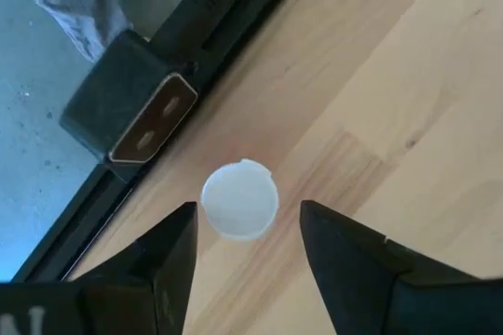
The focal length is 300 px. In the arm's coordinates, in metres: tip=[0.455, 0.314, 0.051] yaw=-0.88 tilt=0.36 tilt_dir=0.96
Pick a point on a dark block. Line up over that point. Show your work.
Dark block: pixel (129, 112)
Where the gripper would land: (248, 215)
Gap right in the image ≈ -0.042 m
Gap up in the image ≈ 0.037 m
Image right, in the arm's axes = (cos(yaw), sin(yaw)) = (cos(-0.88), sin(-0.88)) = (0.637, -0.771)
Image up, in the arm's axes = (-sin(yaw), cos(yaw)) = (0.771, 0.637)
Move = gap right × image right + gap up × image up = -0.042 × (0.637, -0.771) + 0.037 × (0.771, 0.637) = (0.002, 0.056) m
Goal = tip + move = (0.455, 0.314) + (0.002, 0.056) = (0.457, 0.370) m
Length of the move = √(0.002² + 0.056²) = 0.056 m
Lined up before the move (within 0.02 m)? 0.056 ≥ 0.02, so no
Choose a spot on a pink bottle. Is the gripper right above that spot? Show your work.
Pink bottle: pixel (240, 199)
Where the gripper would land: (248, 215)
Gap right in the image ≈ -0.002 m
Gap up in the image ≈ 0.007 m
Image right, in the arm's axes = (cos(yaw), sin(yaw)) = (cos(-0.88), sin(-0.88)) = (0.637, -0.771)
Image up, in the arm's axes = (-sin(yaw), cos(yaw)) = (0.771, 0.637)
Move = gap right × image right + gap up × image up = -0.002 × (0.637, -0.771) + 0.007 × (0.771, 0.637) = (0.004, 0.006) m
Goal = tip + move = (0.455, 0.314) + (0.004, 0.006) = (0.459, 0.320) m
Length of the move = √(0.004² + 0.006²) = 0.007 m
Lined up (within 0.02 m)? 0.007 < 0.02, so yes
